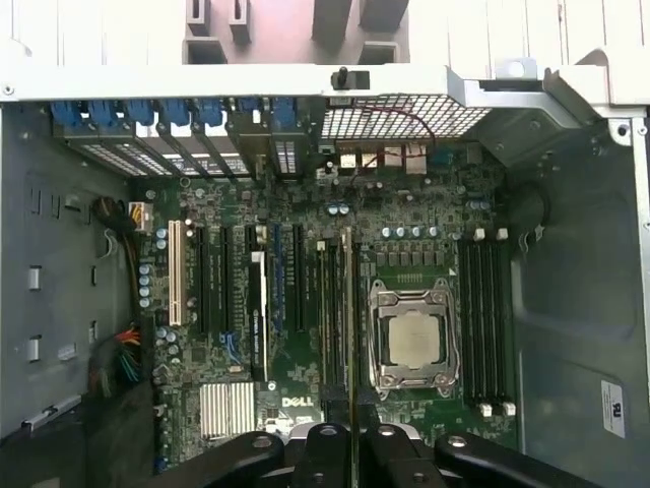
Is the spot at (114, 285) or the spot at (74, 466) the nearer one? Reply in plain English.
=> The spot at (74, 466), it seems.
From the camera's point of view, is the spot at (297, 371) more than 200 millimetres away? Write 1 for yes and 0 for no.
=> 1
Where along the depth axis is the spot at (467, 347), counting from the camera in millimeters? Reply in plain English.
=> Estimated at 347 millimetres.
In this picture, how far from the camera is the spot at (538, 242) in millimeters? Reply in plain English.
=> 318 millimetres.
